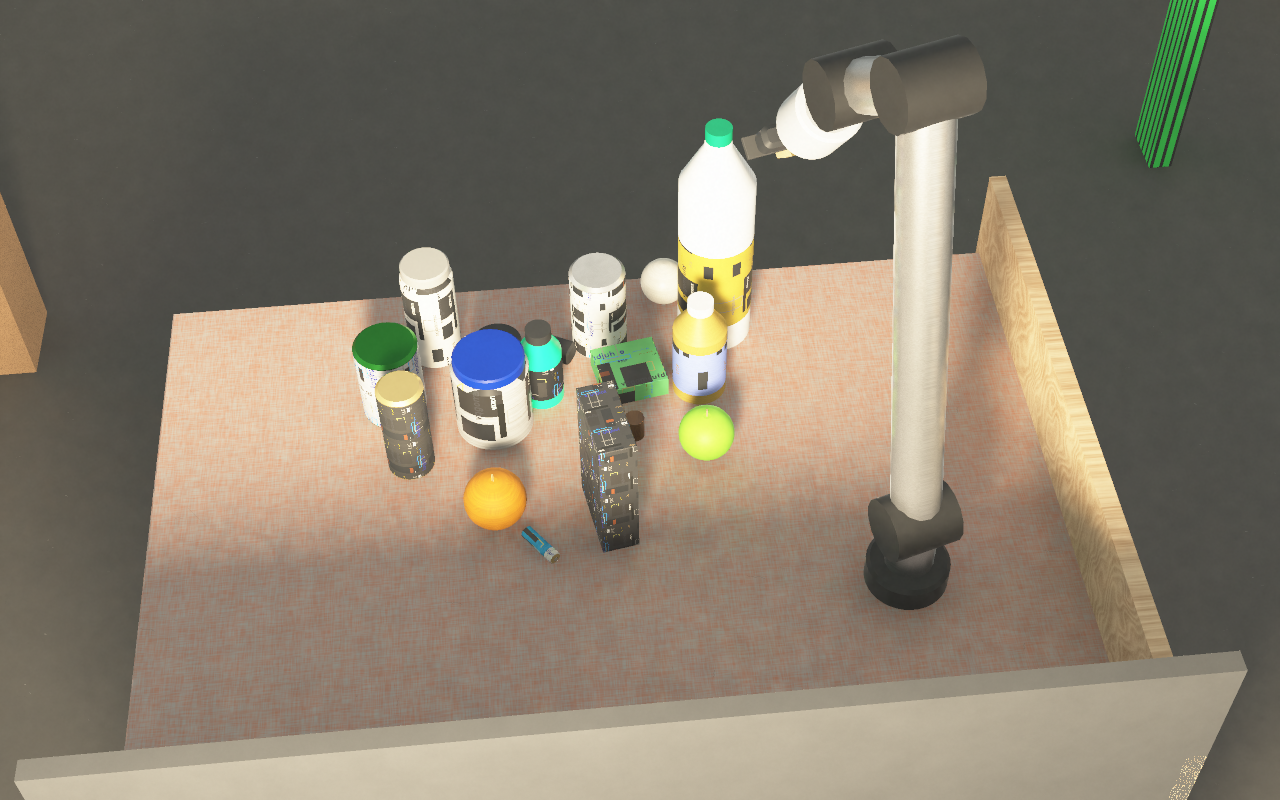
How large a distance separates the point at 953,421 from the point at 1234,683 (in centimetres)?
57.8

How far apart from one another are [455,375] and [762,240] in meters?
1.533

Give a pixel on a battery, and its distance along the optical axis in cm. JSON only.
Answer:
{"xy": [540, 544], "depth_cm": 188.3}

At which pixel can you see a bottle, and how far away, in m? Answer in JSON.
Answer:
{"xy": [699, 351], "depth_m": 1.960}

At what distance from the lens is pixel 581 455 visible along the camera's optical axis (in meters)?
1.895

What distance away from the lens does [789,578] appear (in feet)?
6.122

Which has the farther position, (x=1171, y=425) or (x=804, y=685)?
(x=1171, y=425)

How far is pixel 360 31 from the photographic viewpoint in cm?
380.8

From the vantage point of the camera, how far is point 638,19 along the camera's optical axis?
382.4 centimetres

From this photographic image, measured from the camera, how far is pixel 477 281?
3.297 metres

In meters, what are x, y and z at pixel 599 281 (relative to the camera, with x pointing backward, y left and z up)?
(-1.992, 0.047, 0.136)

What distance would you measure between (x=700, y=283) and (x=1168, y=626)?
1199 mm

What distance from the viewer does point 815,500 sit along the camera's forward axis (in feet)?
6.347

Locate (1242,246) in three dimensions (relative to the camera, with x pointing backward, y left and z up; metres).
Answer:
(-3.334, -1.160, 0.296)

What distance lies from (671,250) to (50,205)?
1.245 m

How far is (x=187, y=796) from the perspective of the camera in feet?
4.823

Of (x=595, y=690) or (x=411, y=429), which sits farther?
(x=411, y=429)

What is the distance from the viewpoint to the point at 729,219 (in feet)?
6.311
